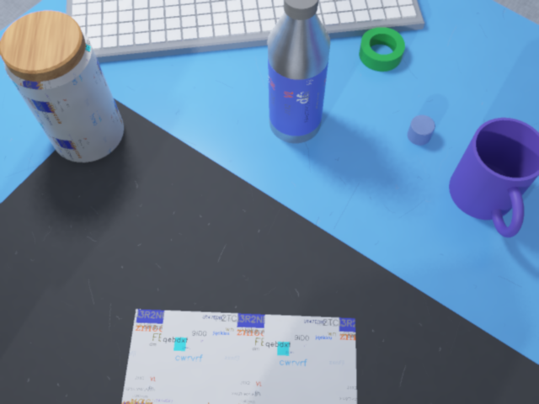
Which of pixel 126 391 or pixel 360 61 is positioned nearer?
pixel 126 391

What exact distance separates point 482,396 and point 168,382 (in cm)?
28.3

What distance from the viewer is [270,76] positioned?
1.857 ft

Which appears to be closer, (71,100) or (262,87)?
(71,100)

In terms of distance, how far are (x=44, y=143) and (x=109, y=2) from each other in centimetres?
20.3

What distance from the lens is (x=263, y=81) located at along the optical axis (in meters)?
0.683

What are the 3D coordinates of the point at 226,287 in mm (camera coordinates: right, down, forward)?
(-42, 84, 569)

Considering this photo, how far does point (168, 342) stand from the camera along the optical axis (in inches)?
21.45

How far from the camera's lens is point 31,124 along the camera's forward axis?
659 mm

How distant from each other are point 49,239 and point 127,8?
0.305m

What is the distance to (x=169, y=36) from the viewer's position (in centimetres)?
69.3

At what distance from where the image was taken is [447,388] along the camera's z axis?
52.4 cm

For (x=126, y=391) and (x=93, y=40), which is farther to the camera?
(x=93, y=40)

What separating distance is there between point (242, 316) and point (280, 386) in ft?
0.243

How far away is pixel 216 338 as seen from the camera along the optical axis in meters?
0.546

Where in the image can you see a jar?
[62, 84]

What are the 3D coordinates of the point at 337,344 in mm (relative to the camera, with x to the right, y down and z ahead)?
(63, 133, 542)

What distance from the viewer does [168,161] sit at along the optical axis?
2.082ft
